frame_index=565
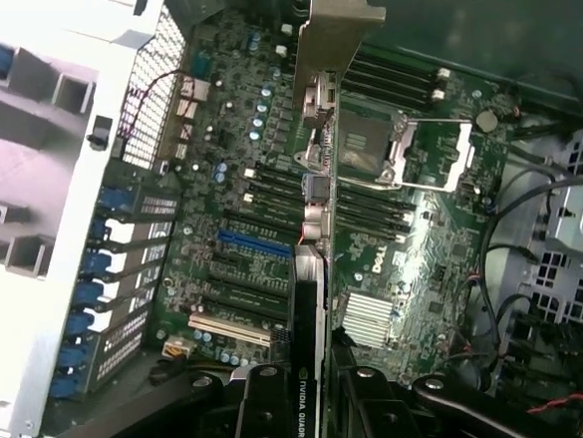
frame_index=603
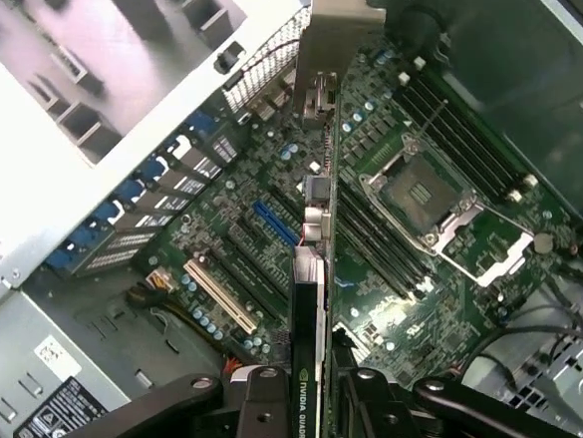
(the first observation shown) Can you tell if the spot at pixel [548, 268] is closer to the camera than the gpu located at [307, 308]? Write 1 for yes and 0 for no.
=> 0
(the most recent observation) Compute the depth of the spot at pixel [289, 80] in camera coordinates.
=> About 33.6 centimetres from the camera.
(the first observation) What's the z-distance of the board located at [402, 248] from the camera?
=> Maybe 36.8 centimetres.
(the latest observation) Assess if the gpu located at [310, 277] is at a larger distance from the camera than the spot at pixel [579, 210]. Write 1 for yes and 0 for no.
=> 0
